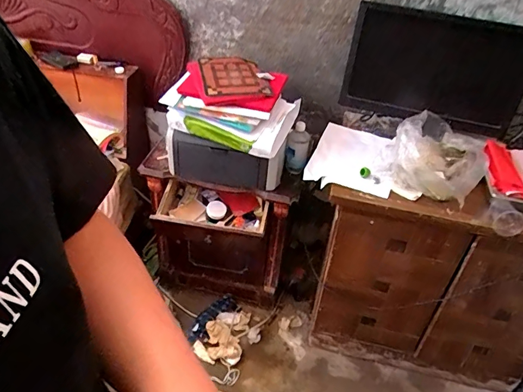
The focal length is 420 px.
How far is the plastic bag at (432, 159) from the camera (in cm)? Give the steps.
Edge pixels: (392, 139), (479, 182)
True size ≈ 27.9 cm
Size in the image = √((479 - 392)² + (182 - 139)²) = 97 px
Distance from the camera = focal length · true size / size in the image = 420 · 27.9 / 97 = 120.8 cm
